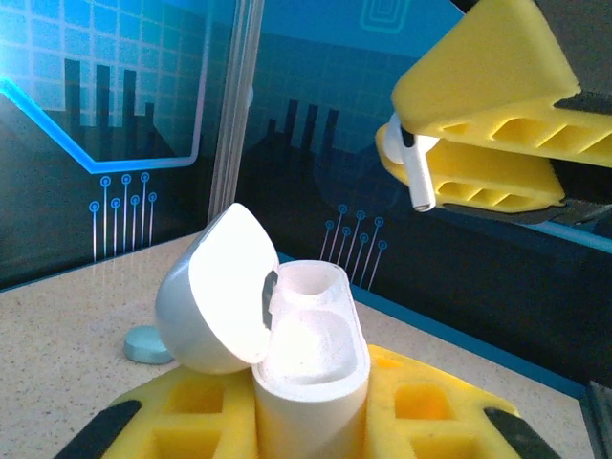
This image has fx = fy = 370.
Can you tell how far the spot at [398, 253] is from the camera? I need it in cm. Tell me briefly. About 66.3 centimeters from the camera.
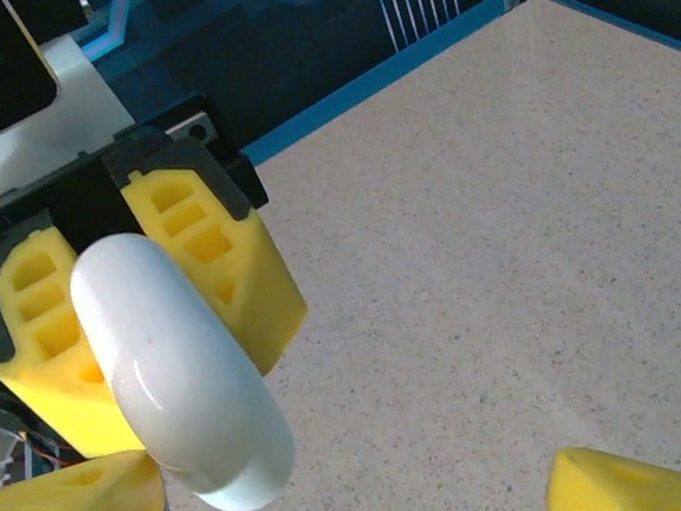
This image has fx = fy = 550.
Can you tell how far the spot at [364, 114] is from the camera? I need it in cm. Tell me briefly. About 74.4 centimeters from the camera.
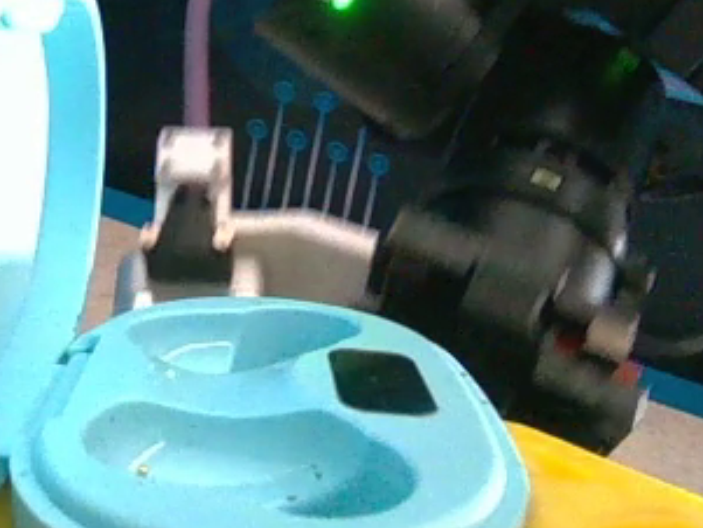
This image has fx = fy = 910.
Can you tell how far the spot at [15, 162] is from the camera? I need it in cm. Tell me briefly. About 8.9 centimeters from the camera.
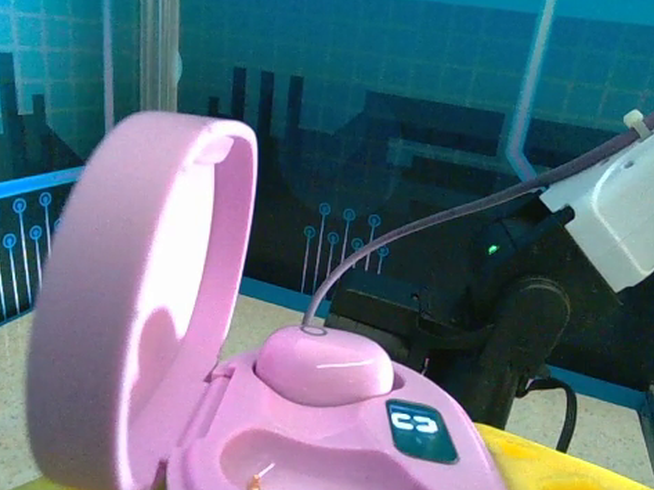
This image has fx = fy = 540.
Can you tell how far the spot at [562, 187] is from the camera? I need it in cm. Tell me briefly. About 29.9 centimeters from the camera.
